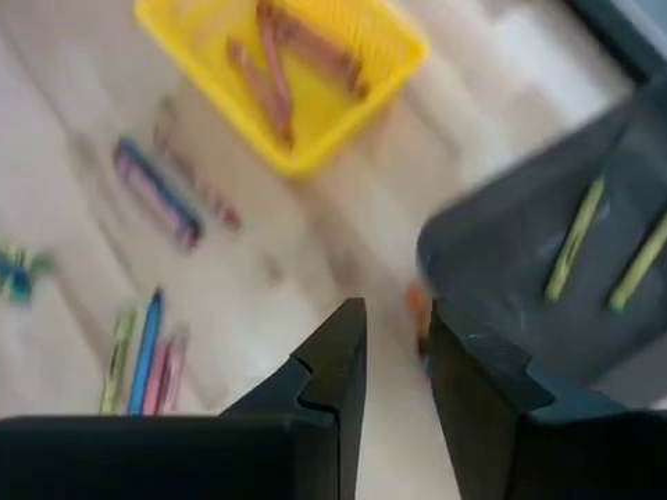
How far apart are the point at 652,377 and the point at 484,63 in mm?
232

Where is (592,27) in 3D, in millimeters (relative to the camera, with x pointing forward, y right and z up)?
(304, 183, 157)

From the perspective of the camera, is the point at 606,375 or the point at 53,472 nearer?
the point at 53,472

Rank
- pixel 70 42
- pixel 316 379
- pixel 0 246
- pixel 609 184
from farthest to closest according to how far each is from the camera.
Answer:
1. pixel 70 42
2. pixel 0 246
3. pixel 609 184
4. pixel 316 379

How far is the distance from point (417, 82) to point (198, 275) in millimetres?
202

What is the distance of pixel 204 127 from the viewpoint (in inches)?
12.81

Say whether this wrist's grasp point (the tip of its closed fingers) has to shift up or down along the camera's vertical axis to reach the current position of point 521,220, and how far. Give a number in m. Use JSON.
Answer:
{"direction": "up", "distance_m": 0.037}

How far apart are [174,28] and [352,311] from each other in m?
0.28

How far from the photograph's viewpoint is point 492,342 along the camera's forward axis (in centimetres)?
8.0

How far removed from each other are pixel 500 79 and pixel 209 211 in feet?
0.73

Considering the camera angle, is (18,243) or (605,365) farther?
(18,243)

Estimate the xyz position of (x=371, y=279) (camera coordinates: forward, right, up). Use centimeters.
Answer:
(29.4, 2.5, -1.9)

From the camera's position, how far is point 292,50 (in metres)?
0.33

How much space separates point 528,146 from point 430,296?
12.4cm

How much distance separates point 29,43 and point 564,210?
40.8 centimetres

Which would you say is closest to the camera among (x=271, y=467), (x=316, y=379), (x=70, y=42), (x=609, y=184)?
(x=271, y=467)

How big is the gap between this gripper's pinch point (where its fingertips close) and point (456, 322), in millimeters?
21

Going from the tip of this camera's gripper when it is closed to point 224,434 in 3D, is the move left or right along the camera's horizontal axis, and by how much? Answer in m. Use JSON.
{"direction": "left", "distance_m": 0.026}

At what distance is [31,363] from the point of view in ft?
1.00

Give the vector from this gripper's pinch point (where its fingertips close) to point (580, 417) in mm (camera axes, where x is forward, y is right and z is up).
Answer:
(-53, 13, -4)

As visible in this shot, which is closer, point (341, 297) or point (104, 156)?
point (341, 297)

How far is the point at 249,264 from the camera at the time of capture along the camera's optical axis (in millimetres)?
303

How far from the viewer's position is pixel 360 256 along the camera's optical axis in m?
0.30

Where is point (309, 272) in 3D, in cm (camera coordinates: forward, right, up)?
(29.8, -1.5, -1.5)

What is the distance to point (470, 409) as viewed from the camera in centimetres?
7.6

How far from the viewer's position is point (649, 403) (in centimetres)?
24.8

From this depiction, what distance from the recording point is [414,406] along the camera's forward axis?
0.906 feet
